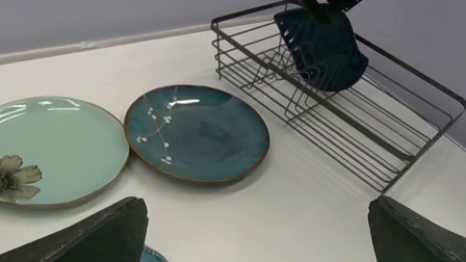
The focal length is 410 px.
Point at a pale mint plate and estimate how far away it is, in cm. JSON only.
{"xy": [43, 151], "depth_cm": 52.4}
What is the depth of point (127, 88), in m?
0.663
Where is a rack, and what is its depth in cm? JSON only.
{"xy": [400, 120], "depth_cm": 81.3}
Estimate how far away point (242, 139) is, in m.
0.629
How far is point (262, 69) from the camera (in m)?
0.815
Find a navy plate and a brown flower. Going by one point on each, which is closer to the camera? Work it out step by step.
Navy plate: at (198, 133), depth ≈ 62.2 cm
Brown flower: at (3, 182), depth ≈ 47.5 cm
Comparison: 47.5 < 62.2
Closer: brown flower
